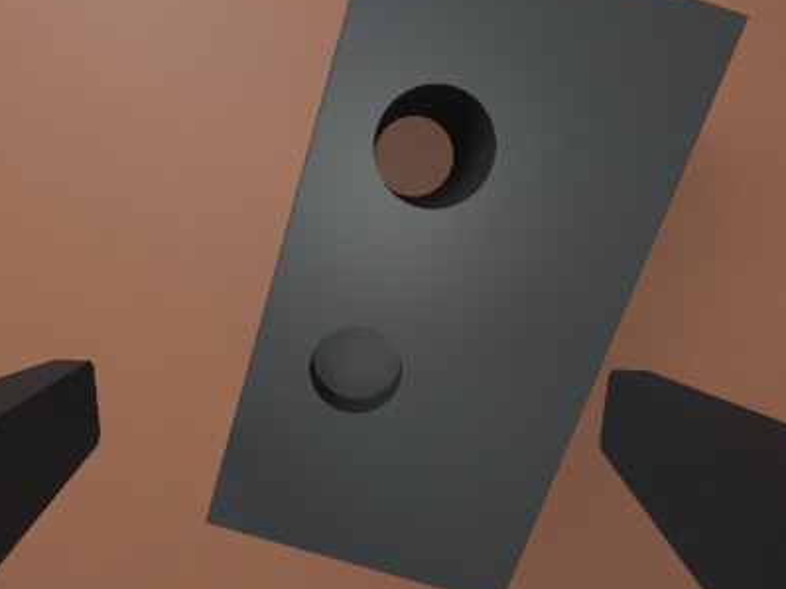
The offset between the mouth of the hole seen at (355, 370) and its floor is 0.3 inches.
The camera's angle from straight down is 15°.
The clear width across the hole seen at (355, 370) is 0.9 inches.
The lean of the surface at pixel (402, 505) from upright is 90°.
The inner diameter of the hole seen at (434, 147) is 1.1 inches.
